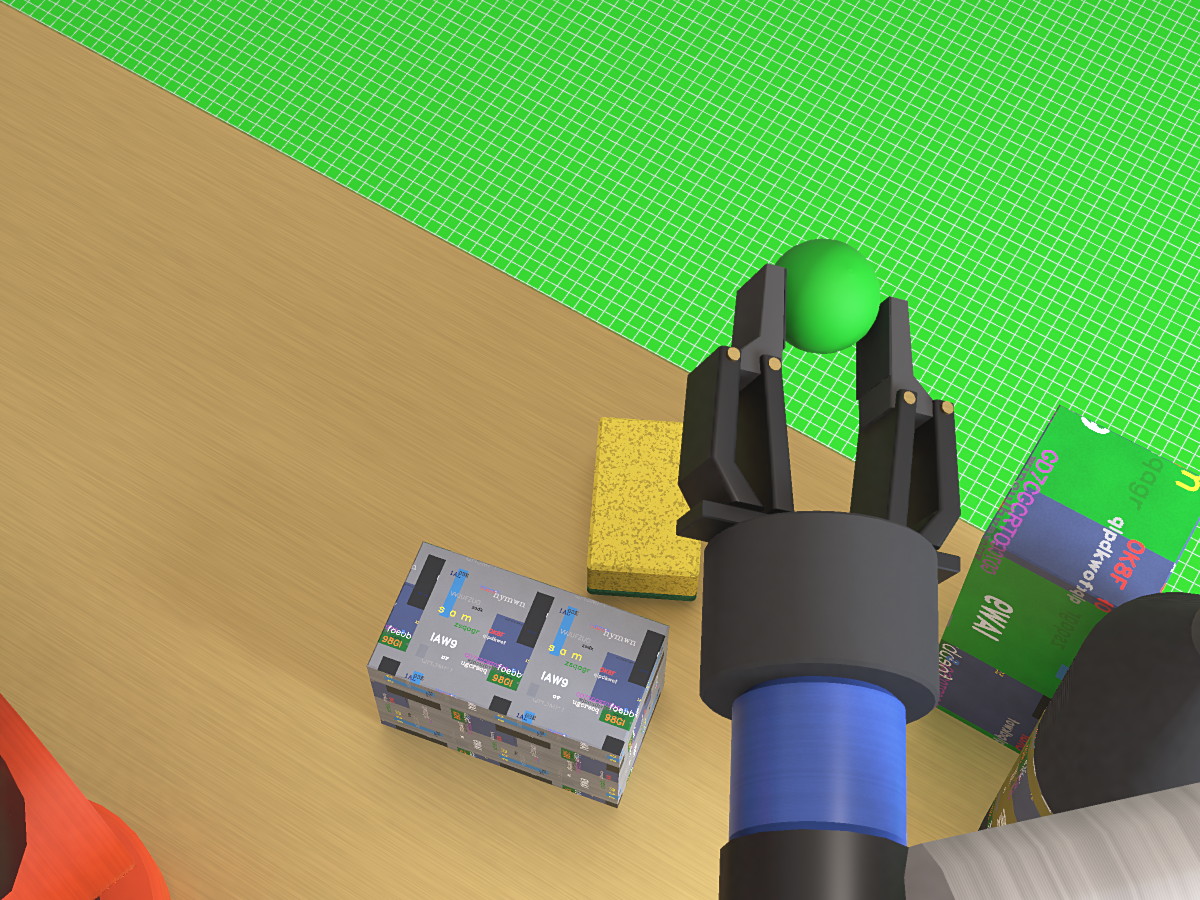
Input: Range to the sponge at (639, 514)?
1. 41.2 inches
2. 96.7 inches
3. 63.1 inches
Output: 1. 41.2 inches
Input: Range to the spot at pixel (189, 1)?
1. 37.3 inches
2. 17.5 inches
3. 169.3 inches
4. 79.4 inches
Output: 4. 79.4 inches
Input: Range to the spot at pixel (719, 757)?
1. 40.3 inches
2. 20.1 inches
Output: 1. 40.3 inches
